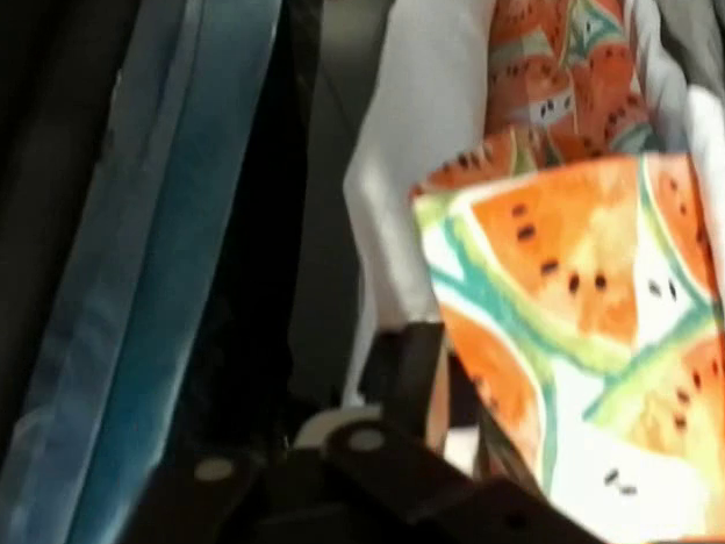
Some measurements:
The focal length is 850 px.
Q1. What distance separates the watermelon-print shirt located at (579, 288) from the camera?
Options: 54.0 cm | 26.1 cm
A1. 26.1 cm

Q2. depth of point (545, 293)
Options: 16.7 cm | 26.1 cm | 64.0 cm | 40.9 cm
A2. 26.1 cm

Q3. distance from camera to point (611, 185)?
Options: 27.1 cm | 13.9 cm | 52.8 cm | 7.1 cm
A3. 27.1 cm

Q4. Next, the distance between the watermelon-print shirt located at (579, 288) and point (608, 471).
Options: 12.7 cm | 8.5 cm | 5.6 cm
A4. 5.6 cm

Q5. Tell me which of point (539, 324) and point (260, 524) sits nearer to the lens.
Options: point (539, 324) | point (260, 524)
A5. point (260, 524)

Q6. Find the distance between point (646, 202) and the camera.
Options: 12.9 cm | 27.1 cm | 56.9 cm
A6. 27.1 cm

Q7. If you stretched a string from point (545, 285) straight to point (260, 524), how long would it be?
Options: 16.7 cm | 7.7 cm
A7. 16.7 cm

Q8. how far is point (545, 293) from point (611, 185) in real life
Options: 4.4 cm | 8.6 cm | 2.3 cm | 16.7 cm
A8. 4.4 cm

